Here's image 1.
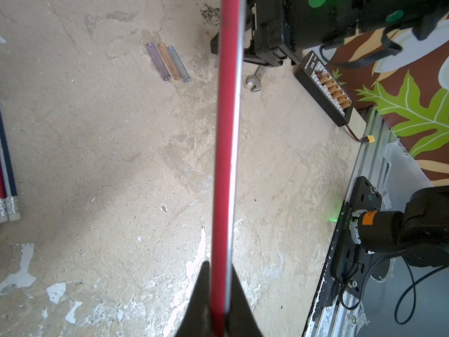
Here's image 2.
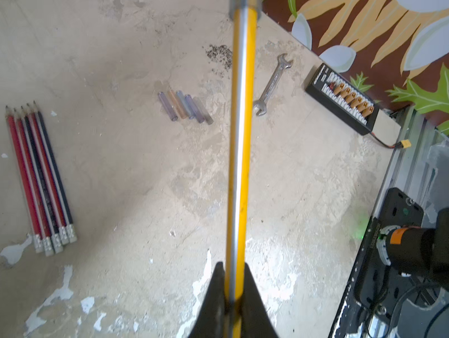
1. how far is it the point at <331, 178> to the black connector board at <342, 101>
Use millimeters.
145
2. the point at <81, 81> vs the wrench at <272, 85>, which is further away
wrench at <272, 85>
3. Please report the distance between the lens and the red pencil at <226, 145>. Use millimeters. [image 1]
55
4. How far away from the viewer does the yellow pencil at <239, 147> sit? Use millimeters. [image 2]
60
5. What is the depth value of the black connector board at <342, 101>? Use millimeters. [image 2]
351
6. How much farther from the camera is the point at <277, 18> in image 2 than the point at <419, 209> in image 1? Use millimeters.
194
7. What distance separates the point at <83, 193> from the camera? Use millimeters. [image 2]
249
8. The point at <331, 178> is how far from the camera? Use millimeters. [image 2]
323
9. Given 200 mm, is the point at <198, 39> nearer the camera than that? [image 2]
no
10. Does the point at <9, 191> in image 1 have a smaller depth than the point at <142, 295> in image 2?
yes
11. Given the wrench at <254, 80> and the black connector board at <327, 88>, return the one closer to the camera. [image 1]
wrench
